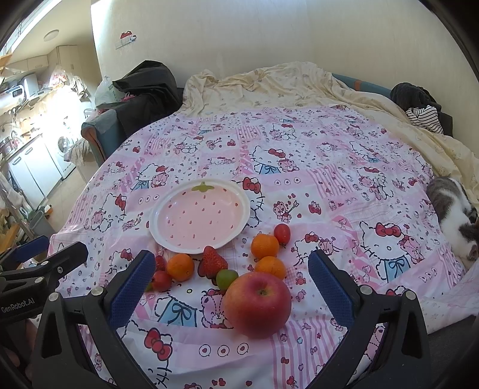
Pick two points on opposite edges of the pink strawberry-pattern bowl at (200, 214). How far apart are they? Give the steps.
Actual size ≈ 19.9 cm
Opposite edges: (149, 229), (249, 201)
Size in the image = sqrt((249 - 149)^2 + (229 - 201)^2) = 104 px
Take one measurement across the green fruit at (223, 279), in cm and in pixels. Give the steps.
Actual size ≈ 3.0 cm
Opposite edges: (217, 286), (232, 269)
Size in the image = sqrt((232 - 217)^2 + (286 - 269)^2) = 23 px
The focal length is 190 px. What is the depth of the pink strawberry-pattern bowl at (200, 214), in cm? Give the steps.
Distance = focal length * actual size / size in the image = 190 * 19.9 / 104 = 36.4 cm
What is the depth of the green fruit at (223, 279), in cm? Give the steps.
Distance = focal length * actual size / size in the image = 190 * 3.0 / 23 = 24.8 cm
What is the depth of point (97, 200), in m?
0.399
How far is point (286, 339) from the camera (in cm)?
16.3
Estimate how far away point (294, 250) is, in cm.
27.3
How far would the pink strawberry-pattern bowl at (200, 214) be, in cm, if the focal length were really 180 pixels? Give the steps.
Distance = focal length * actual size / size in the image = 180 * 19.9 / 104 = 34.4 cm
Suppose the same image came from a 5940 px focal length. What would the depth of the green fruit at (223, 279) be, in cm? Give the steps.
Distance = focal length * actual size / size in the image = 5940 * 3.0 / 23 = 774.8 cm
